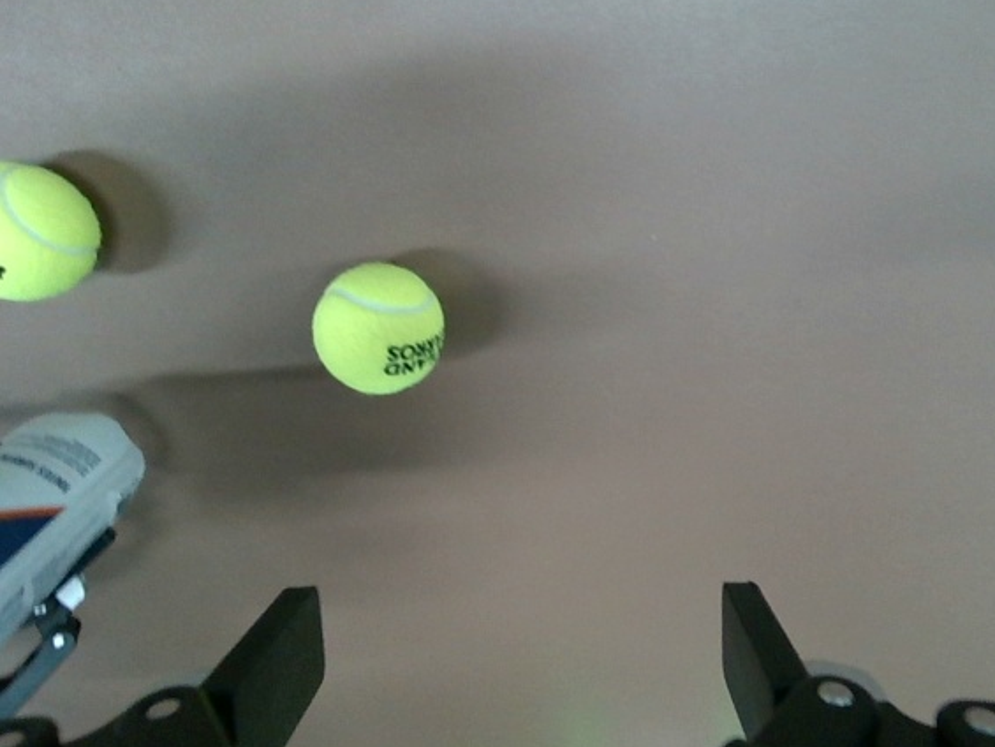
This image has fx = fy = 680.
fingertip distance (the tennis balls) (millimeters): 314
